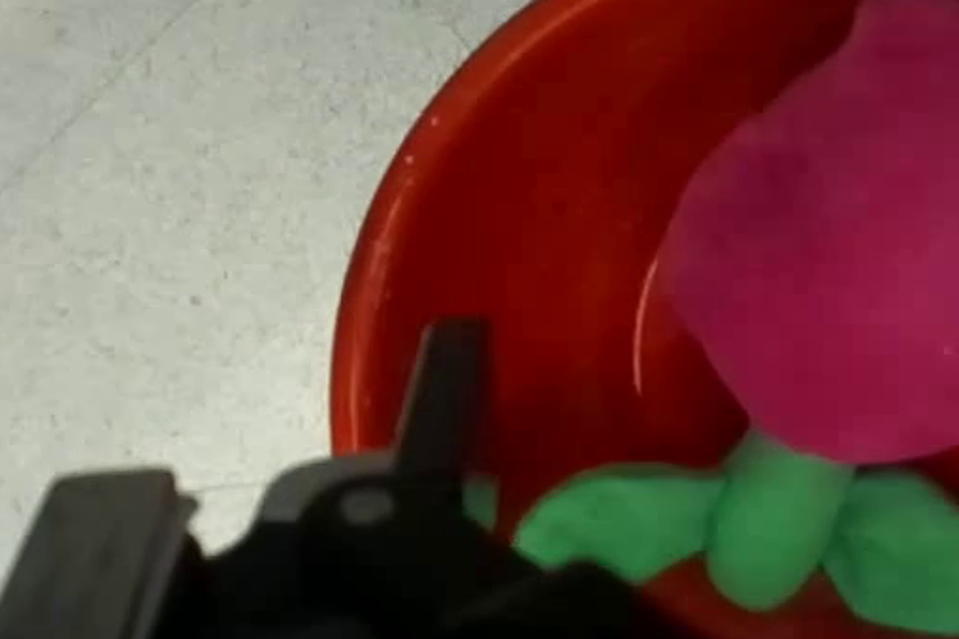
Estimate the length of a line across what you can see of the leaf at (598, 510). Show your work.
Real size ~ 3.0 cm
Edges: (540, 499), (706, 533)
Apparent size = sqrt((706 - 540)**2 + (533 - 499)**2) = 169 px
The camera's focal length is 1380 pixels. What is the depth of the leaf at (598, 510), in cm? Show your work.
Distance = focal length * real size / apparent size = 1380 * 3.0 / 169 = 24.5 cm
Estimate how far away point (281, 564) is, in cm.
11.5
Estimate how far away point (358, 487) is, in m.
0.117
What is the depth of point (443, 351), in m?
0.146
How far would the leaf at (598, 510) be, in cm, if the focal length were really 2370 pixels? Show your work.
Distance = focal length * real size / apparent size = 2370 * 3.0 / 169 = 42.1 cm
